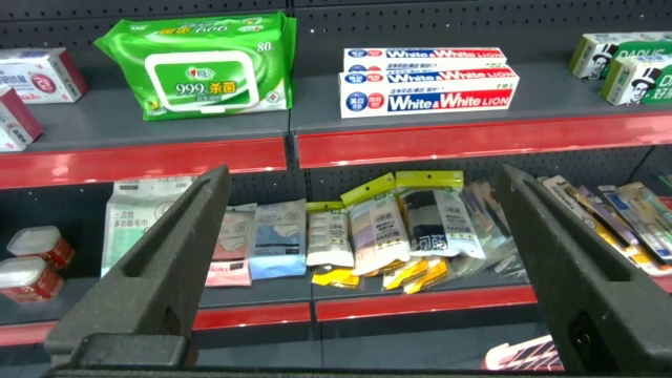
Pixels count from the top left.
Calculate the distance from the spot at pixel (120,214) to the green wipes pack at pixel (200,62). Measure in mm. 479 millimeters.
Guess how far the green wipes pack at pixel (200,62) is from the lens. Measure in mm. 364 millimeters.
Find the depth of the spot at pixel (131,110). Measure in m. 0.441 meters.
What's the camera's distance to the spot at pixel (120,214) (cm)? 69.9 centimeters.
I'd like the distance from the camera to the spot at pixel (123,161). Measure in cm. 39.4 centimeters.
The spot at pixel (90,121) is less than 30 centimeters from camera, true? Nope.
